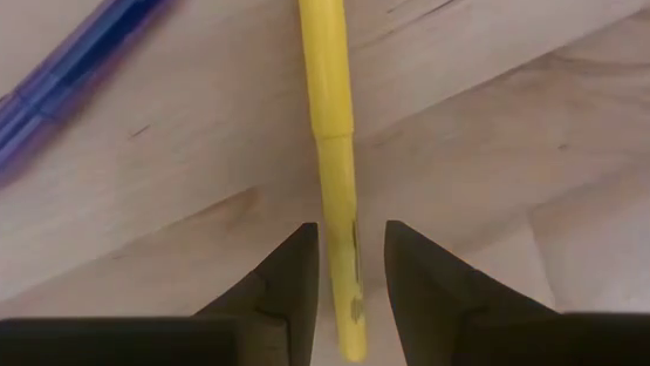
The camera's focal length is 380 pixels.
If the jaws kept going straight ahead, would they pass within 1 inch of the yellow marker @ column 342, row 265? yes
